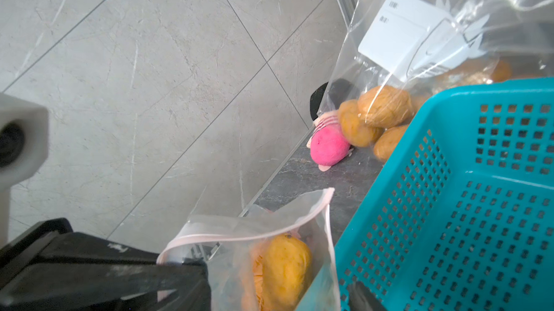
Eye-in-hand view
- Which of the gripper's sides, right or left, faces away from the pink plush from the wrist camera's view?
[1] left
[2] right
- 1
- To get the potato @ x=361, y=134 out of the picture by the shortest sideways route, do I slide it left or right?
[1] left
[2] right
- 2
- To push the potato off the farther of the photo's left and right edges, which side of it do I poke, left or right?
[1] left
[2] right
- 2
